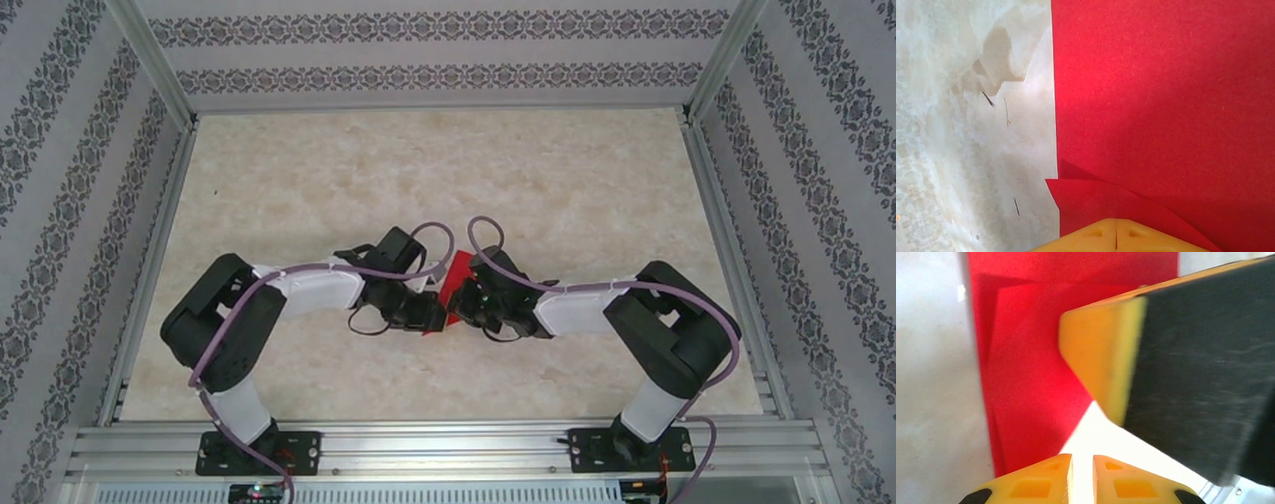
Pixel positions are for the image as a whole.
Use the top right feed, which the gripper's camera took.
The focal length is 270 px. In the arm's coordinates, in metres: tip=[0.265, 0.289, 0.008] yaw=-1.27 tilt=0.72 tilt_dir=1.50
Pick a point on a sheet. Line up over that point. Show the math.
Sheet: at (1192, 85)
Where the gripper would land: (1118, 231)
Gap right in the picture ≈ 0.025 m
Gap up in the picture ≈ 0.050 m
Picture right, in the arm's axes = (cos(yaw), sin(yaw)) = (cos(-1.27), sin(-1.27)) = (0.296, -0.955)
Picture up, in the arm's axes = (-sin(yaw), cos(yaw)) = (0.955, 0.296)
Move = gap right · picture right + gap up · picture up = 0.025 · (0.296, -0.955) + 0.050 · (0.955, 0.296) = (0.055, -0.009) m
Target = tip + move = (0.265, 0.289) + (0.055, -0.009) = (0.320, 0.280) m
Distance to move = √(0.055² + (-0.009)²) = 0.056 m
Lined up to begin with (within 0.02 m)? 0.056 ≥ 0.02, so no
